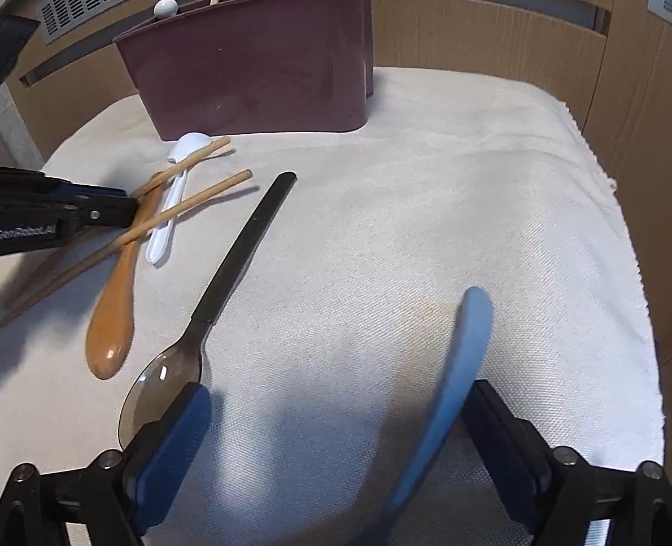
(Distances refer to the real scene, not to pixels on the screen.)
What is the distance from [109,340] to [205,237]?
73 mm

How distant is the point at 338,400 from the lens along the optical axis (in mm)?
116

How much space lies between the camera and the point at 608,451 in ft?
0.273

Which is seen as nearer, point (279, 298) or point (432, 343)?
point (432, 343)

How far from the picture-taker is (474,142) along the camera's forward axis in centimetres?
20.8

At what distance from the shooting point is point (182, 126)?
0.244 metres

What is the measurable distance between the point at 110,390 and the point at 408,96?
0.952 ft

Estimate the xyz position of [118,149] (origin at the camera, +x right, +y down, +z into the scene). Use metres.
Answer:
(-0.203, -0.118, 0.266)

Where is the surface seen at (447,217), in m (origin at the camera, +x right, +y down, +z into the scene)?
(0.055, -0.028, 0.166)

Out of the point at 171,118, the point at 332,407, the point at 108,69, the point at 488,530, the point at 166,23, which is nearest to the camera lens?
the point at 488,530

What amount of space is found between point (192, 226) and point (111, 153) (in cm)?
17.6

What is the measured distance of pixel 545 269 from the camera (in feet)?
0.441

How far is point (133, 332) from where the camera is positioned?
142 millimetres

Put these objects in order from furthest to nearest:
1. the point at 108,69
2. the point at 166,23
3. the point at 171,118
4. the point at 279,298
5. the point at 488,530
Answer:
1. the point at 108,69
2. the point at 171,118
3. the point at 166,23
4. the point at 279,298
5. the point at 488,530

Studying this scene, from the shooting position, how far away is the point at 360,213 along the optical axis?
0.573ft

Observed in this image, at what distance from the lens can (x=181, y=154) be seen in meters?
0.215

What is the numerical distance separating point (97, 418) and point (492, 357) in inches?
6.46

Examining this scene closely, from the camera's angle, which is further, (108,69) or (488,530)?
(108,69)

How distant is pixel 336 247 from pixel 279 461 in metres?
0.096

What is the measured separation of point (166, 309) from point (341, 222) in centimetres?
9.4

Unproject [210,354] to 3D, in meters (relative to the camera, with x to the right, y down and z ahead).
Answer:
(-0.051, 0.033, 0.132)

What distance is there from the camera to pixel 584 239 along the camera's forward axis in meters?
0.143

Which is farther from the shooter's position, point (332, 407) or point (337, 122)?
point (337, 122)
